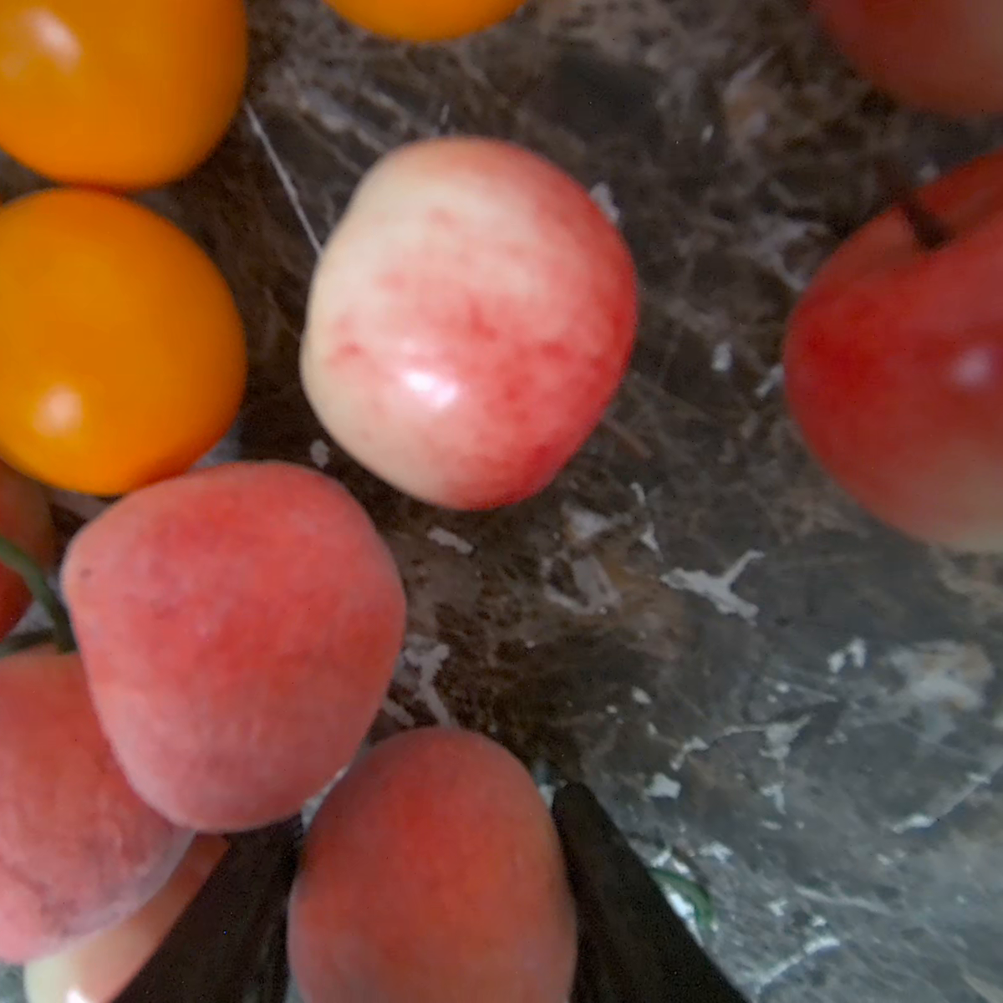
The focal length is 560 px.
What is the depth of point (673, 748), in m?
0.096
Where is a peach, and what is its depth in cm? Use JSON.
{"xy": [433, 907], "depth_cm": 6.7}
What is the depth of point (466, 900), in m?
0.068
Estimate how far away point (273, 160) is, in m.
0.076
